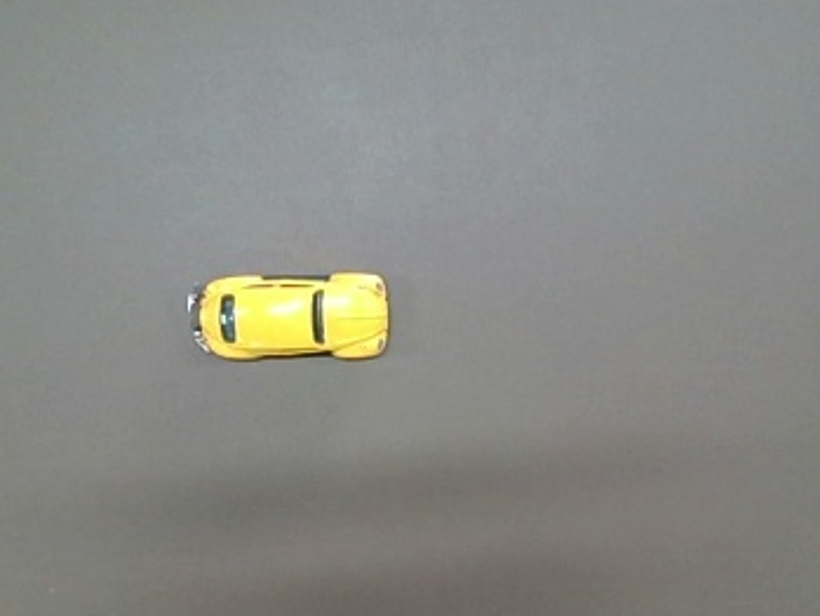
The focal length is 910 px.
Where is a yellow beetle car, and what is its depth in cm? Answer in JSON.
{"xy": [247, 316], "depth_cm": 49.8}
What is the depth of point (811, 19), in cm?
50.5
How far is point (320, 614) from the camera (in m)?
0.556
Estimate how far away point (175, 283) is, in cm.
52.8
